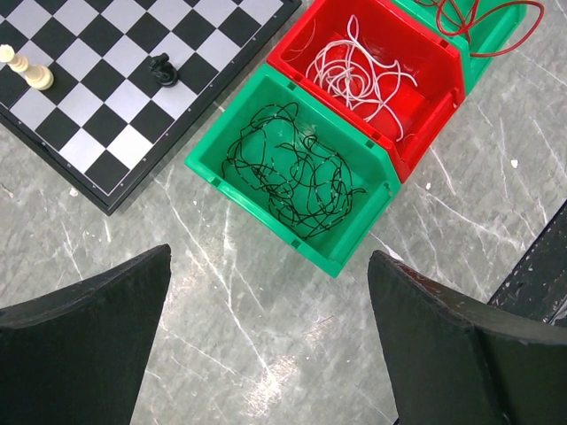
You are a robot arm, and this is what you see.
<question>Is the green bin near column 330, row 250 narrower than 280 mm or not? Yes or no?</question>
<answer>Yes.</answer>
<question>Relative to the chessboard near column 104, row 123, tell me if the red bin near column 392, row 35 is right or left in the image.</question>
<answer>right</answer>
<question>For the green bin near column 330, row 250 to end up at the chessboard near column 104, row 123, does it shift right or left?</question>
<answer>left</answer>
